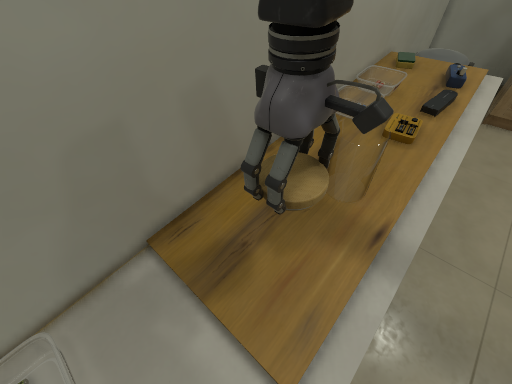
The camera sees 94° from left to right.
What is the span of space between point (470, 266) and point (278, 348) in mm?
904

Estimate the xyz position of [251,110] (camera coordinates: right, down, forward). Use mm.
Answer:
(-11, -195, 572)

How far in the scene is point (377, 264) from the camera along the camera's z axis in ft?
1.54

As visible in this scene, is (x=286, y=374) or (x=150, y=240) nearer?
(x=286, y=374)

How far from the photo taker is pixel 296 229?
0.51 m

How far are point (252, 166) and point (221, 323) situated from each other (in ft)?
0.99

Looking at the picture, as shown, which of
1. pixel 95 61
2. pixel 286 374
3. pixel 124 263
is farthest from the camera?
pixel 124 263

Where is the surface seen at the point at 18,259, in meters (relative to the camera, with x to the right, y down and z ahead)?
(-0.341, 0.097, 0.343)

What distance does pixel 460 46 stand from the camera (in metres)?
1.59

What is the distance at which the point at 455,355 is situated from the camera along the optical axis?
2.308 ft

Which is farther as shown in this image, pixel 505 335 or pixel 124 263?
pixel 505 335

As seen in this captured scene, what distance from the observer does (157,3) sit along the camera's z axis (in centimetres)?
32.1

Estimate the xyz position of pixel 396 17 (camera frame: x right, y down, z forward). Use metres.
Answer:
(0.576, -0.715, 0.978)

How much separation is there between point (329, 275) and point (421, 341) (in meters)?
0.56

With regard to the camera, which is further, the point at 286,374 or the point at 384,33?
the point at 384,33

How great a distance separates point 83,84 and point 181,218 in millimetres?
317

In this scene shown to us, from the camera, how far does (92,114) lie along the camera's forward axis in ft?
1.07

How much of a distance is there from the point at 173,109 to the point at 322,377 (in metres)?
0.49

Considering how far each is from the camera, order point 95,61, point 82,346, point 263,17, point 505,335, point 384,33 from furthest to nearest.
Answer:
point 384,33 > point 505,335 > point 82,346 > point 95,61 > point 263,17

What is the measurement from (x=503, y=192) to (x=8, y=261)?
1.66 meters

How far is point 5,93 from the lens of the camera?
256 millimetres

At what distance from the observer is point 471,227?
979 millimetres

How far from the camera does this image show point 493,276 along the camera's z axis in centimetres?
84.6
